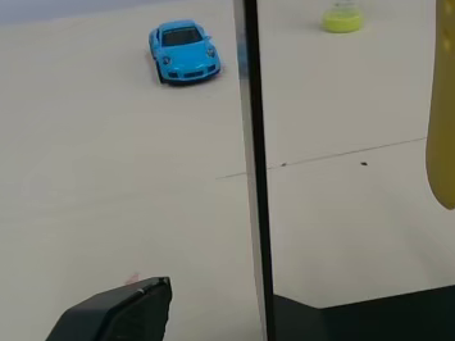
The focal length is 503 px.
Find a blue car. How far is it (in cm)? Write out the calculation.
Position in the image: (186, 48)
Endpoints: (154, 61), (213, 43)
Apparent size = sqrt((213 - 154)^2 + (61 - 43)^2) = 62 px
Actual size ≈ 4.5 cm
Distance from the camera = focal length * actual size / apparent size = 503 * 4.5 / 62 = 36.5 cm
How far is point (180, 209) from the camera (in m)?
0.239
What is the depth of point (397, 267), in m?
0.197
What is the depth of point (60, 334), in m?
0.070
